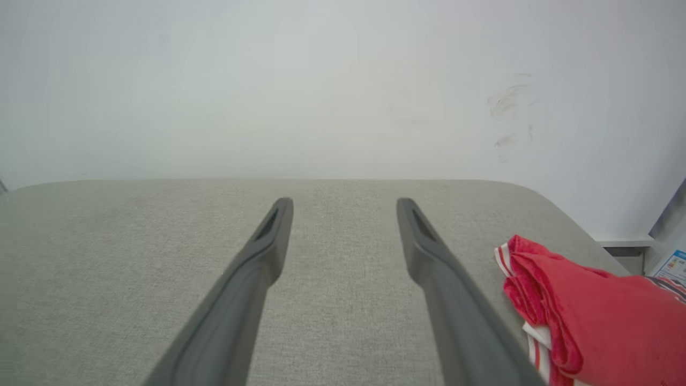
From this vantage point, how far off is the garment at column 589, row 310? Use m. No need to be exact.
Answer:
0.20 m
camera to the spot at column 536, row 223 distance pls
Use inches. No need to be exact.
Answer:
14 in
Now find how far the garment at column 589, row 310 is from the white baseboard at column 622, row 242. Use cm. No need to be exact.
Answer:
77 cm
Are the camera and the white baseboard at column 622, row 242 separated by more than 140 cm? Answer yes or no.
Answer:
no
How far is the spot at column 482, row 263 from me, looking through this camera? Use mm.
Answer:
296 mm
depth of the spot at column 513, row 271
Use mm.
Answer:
254 mm
